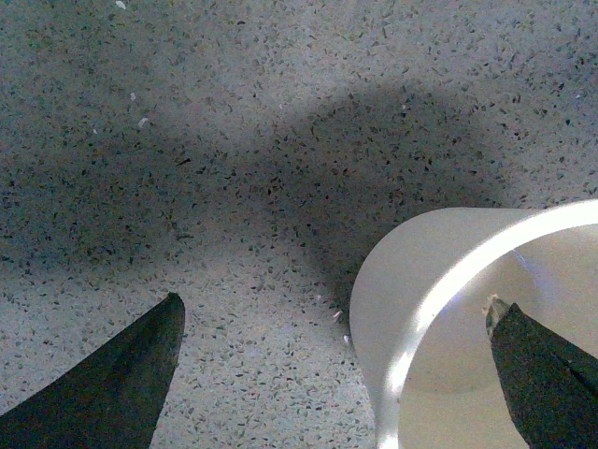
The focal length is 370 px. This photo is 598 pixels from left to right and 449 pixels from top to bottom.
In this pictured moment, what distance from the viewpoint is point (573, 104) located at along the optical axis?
0.153 meters

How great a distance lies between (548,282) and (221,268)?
13.2 cm

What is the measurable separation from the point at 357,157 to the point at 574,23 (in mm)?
104

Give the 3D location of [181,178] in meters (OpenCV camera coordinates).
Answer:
(-0.047, -0.021, 0.151)

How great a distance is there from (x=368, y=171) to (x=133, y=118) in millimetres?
98

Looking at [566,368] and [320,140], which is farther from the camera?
[320,140]

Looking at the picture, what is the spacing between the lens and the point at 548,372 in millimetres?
79

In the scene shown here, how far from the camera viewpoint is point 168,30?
150 mm

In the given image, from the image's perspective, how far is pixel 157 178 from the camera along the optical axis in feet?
0.495

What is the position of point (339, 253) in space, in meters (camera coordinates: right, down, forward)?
(0.017, 0.010, 0.154)

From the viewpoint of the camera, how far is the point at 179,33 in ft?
0.491

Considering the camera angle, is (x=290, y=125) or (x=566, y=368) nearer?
(x=566, y=368)

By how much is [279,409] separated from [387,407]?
9.5 cm

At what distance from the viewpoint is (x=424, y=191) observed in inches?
6.03

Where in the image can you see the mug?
(420, 282)

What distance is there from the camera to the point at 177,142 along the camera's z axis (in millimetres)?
150

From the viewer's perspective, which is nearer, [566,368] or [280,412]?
[566,368]

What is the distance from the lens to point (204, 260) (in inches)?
6.01
